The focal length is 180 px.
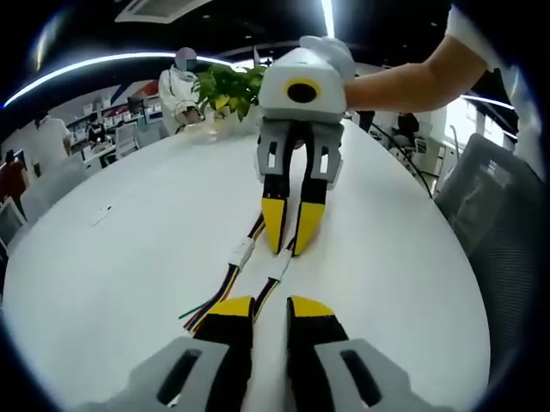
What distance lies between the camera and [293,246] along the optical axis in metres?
0.160

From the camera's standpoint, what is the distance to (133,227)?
0.658 feet

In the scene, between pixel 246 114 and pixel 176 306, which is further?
pixel 246 114

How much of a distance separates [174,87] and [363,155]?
149.6 centimetres

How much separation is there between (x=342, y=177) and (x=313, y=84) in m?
0.224

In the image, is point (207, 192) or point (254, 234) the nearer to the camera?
point (254, 234)

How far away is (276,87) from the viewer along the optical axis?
11.6 centimetres

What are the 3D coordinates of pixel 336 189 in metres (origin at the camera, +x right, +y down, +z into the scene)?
(0.098, -0.037, 0.268)

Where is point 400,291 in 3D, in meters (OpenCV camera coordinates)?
(0.111, 0.068, 0.118)

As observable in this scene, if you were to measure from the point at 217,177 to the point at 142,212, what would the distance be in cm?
15.1

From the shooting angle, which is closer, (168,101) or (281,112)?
(281,112)

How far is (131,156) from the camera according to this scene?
0.641 metres

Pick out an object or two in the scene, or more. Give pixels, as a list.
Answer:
- multicoloured wire cable (278, 264)

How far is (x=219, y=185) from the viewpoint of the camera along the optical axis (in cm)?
28.9

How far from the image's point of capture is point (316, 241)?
6.95 inches

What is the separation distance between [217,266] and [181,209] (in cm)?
12.4

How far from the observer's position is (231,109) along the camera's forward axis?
53.8 centimetres

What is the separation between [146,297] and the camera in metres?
0.118
